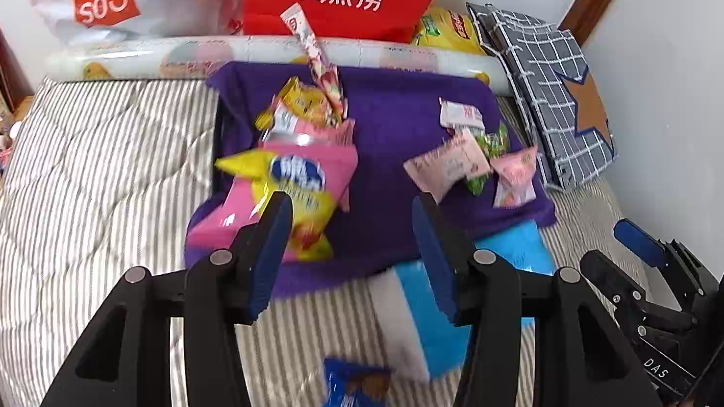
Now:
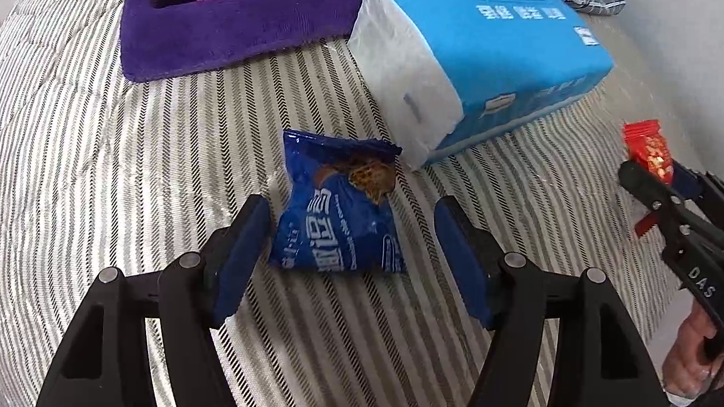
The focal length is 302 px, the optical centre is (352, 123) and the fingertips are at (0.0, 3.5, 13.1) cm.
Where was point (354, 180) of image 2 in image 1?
[366, 390]
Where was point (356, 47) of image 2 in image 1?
[373, 290]
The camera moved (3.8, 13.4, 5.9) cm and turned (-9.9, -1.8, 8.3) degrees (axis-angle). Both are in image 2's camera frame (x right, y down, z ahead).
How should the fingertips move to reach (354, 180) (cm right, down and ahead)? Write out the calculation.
Same point in image 1: (366, 390)
Lens distortion: too large to triangulate
Depth ≈ 12.5 cm
Right of the camera = (x - centre x) · depth / focal length = (354 - 352) · 12.5 / 302 = 0.1 cm
Down from the camera = (y - centre y) · depth / focal length = (180 - 123) · 12.5 / 302 = 2.4 cm
Offset = (right, down, depth) - fingertips = (0.1, 2.4, 12.5) - (0.0, 3.5, 13.1) = (0.1, -1.1, -0.6) cm
Would closing now pinch that exact spot? maybe
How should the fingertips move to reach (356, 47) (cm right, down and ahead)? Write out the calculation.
Same point in image 1: (373, 290)
Lens distortion: too large to triangulate
Depth ≈ 17.2 cm
Right of the camera = (x - centre x) · depth / focal length = (356 - 352) · 17.2 / 302 = 0.2 cm
Down from the camera = (y - centre y) · depth / focal length = (47 - 123) · 17.2 / 302 = -4.3 cm
Offset = (right, down, depth) - fingertips = (0.2, -4.3, 17.2) - (0.0, 3.5, 13.1) = (0.2, -7.8, 4.1) cm
Would closing now pinch that exact spot? no
